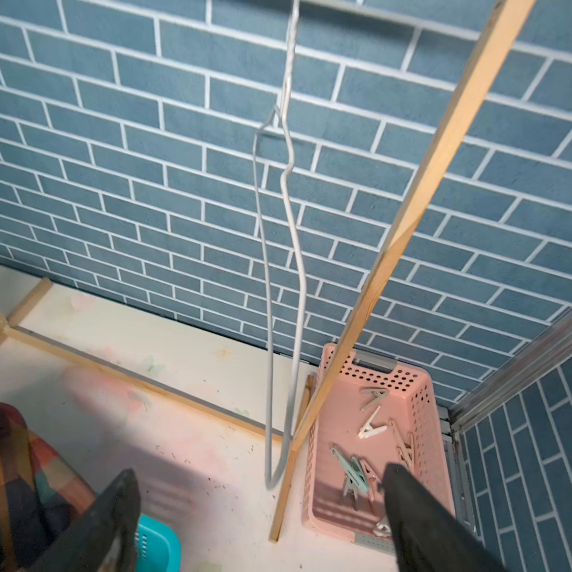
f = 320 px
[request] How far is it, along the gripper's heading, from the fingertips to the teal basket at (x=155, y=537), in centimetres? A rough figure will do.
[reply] 16
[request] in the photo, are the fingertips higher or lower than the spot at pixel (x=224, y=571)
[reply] higher
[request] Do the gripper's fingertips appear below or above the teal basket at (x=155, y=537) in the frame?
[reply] above
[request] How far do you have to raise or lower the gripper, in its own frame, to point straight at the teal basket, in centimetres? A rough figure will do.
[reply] down 33
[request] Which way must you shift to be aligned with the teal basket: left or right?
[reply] left
